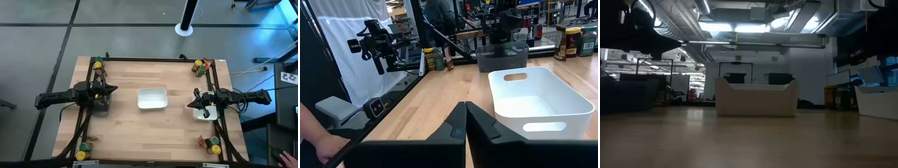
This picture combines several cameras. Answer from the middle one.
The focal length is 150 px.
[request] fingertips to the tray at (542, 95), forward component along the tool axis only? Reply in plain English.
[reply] The tray at (542, 95) is 25.3 centimetres ahead.
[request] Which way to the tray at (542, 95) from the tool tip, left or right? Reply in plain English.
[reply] Right, I think.
